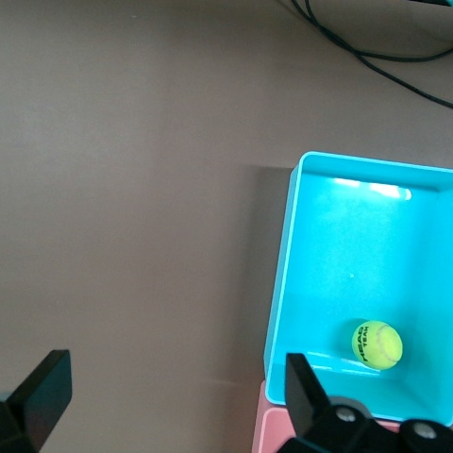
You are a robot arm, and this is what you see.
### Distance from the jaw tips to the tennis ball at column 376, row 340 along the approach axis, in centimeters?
31.0 cm

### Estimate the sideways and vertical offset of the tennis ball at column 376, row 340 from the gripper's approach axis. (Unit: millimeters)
Right: 244 mm, down: 128 mm

